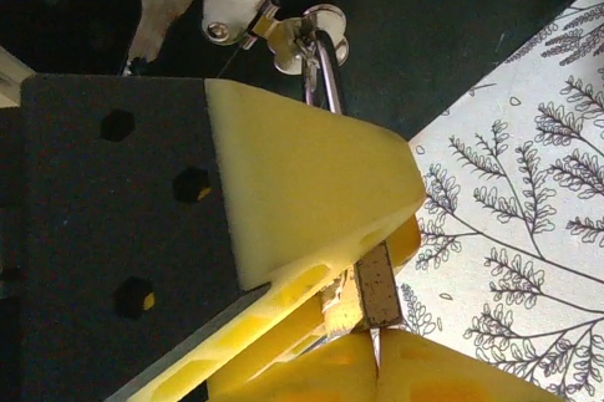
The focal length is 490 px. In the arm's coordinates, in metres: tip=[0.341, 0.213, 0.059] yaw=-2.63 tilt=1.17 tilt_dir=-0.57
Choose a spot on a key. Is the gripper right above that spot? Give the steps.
Key: pixel (374, 342)
Where the gripper would land: (375, 355)
Error right in the picture ≈ 0.007 m
Error up in the picture ≈ 0.001 m
Picture right, in the arm's axes = (cos(yaw), sin(yaw)) = (cos(-2.63), sin(-2.63)) = (-0.872, -0.490)
Picture up, in the arm's axes = (-sin(yaw), cos(yaw)) = (0.490, -0.872)
Move = error right · picture right + error up · picture up = 0.007 · (-0.872, -0.490) + 0.001 · (0.490, -0.872) = (-0.006, -0.004) m
New position = tip + move = (0.341, 0.213) + (-0.006, -0.004) = (0.335, 0.209) m
Length of the move = √((-0.006)² + (-0.004)²) = 0.007 m
Lined up (within 0.02 m)? 0.007 < 0.02, so yes
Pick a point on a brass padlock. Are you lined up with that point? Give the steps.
Brass padlock: pixel (376, 291)
Where the gripper would land: (375, 355)
Error right in the picture ≈ 0.008 m
Error up in the picture ≈ 0.009 m
Picture right, in the arm's axes = (cos(yaw), sin(yaw)) = (cos(-2.63), sin(-2.63)) = (-0.872, -0.490)
Picture up, in the arm's axes = (-sin(yaw), cos(yaw)) = (0.490, -0.872)
Move = error right · picture right + error up · picture up = 0.008 · (-0.872, -0.490) + 0.009 · (0.490, -0.872) = (-0.003, -0.012) m
New position = tip + move = (0.341, 0.213) + (-0.003, -0.012) = (0.338, 0.201) m
Length of the move = √((-0.003)² + (-0.012)²) = 0.012 m
Lined up (within 0.02 m)? 0.012 < 0.02, so yes
